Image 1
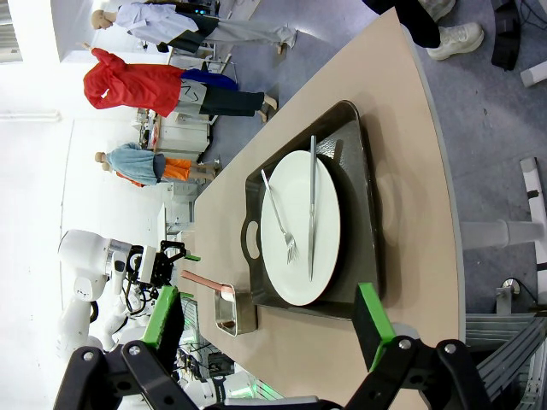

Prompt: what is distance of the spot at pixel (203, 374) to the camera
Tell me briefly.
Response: Roughly 6.7 ft.

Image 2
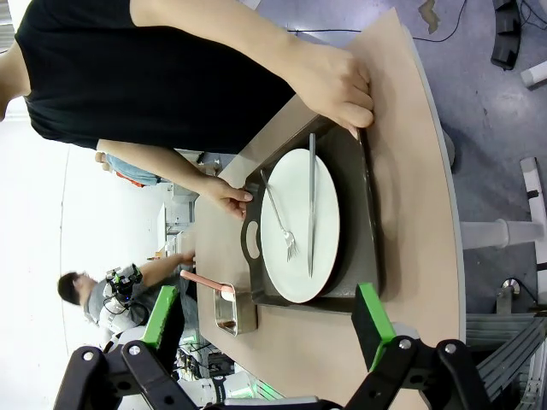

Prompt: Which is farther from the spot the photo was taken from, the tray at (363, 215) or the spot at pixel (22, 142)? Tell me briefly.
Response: The spot at pixel (22, 142) sits farther back.

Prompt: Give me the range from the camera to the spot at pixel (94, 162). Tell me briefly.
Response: Close to 14.6 ft.

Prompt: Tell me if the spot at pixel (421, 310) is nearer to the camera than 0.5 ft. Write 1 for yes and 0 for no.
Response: 0

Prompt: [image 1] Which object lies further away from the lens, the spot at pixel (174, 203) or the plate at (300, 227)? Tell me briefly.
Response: the spot at pixel (174, 203)

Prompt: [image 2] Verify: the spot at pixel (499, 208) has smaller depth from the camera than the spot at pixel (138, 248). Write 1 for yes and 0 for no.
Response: 1

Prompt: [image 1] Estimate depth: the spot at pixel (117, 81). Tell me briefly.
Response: About 6.2 ft from the camera.

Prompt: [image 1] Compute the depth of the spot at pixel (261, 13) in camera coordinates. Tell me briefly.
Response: 9.5 ft from the camera.

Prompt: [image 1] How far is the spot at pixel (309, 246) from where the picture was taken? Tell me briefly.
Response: Close to 1.6 ft.

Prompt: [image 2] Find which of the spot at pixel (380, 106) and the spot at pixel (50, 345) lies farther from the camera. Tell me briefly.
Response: The spot at pixel (50, 345) sits farther back.

